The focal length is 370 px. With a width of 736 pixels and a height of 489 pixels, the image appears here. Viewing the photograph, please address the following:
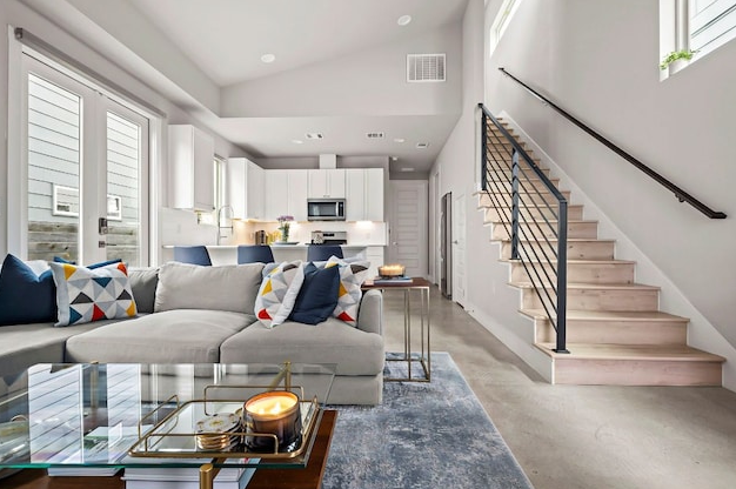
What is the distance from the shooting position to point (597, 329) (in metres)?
2.73

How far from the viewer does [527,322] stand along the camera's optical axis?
289cm

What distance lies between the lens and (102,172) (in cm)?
363

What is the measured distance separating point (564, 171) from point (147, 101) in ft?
15.7

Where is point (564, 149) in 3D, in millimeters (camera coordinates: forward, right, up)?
(4177, 2209, 1060)

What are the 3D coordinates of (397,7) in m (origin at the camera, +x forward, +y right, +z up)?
(4.67, 0.37, 2.96)

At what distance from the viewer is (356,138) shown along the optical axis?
20.8 feet

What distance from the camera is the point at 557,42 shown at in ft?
14.1

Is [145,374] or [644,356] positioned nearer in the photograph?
[145,374]

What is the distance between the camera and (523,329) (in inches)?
117

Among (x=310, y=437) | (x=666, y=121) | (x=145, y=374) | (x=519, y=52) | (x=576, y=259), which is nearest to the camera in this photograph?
(x=310, y=437)

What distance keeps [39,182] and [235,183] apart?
11.3ft

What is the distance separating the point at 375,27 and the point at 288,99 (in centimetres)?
154

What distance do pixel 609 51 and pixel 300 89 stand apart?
3784 mm

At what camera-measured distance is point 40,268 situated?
7.98ft

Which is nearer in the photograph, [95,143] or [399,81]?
[95,143]

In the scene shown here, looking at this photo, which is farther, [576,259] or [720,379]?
[576,259]

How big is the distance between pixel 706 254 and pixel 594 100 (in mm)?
1902

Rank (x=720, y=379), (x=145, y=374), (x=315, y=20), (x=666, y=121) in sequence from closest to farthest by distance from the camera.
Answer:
(x=145, y=374)
(x=720, y=379)
(x=666, y=121)
(x=315, y=20)

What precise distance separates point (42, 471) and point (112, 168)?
139 inches

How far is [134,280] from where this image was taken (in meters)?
2.79

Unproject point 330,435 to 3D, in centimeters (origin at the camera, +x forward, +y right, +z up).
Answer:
(110, -11, -56)

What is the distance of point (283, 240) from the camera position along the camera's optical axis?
18.0ft
